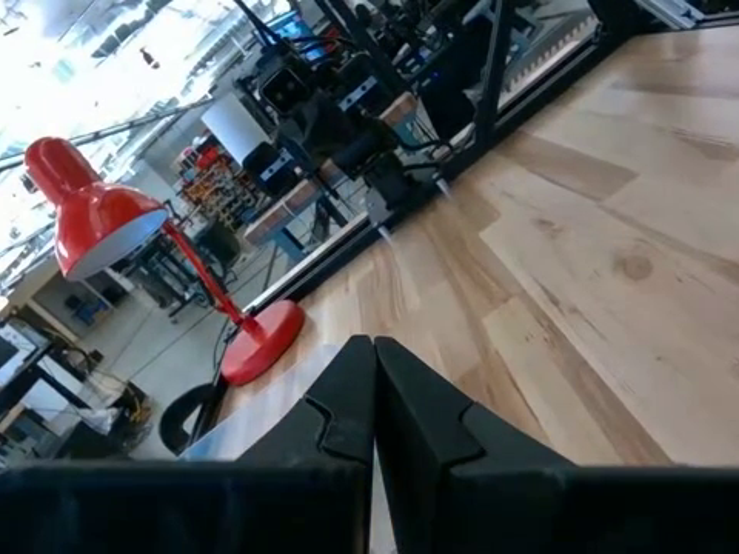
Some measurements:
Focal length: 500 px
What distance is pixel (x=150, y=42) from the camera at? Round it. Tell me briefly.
In this image, the depth of pixel (x=150, y=42) is roughly 456 cm.

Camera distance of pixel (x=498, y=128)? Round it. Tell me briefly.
Pixel (x=498, y=128) lies at roughly 73 cm from the camera.

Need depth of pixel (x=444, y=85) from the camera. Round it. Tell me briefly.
From where the picture was taken, pixel (x=444, y=85) is about 261 cm away.

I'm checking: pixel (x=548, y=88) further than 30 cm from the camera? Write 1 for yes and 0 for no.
1

